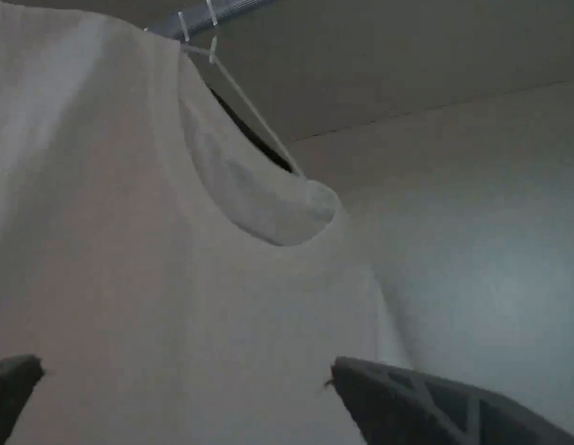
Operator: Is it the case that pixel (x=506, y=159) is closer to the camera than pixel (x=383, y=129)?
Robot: Yes
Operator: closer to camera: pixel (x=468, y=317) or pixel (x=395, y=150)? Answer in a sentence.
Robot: It looks like pixel (x=468, y=317) is nearer.
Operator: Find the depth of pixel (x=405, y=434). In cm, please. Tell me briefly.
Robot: About 8.8 cm.
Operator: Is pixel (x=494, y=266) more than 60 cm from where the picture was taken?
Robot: No
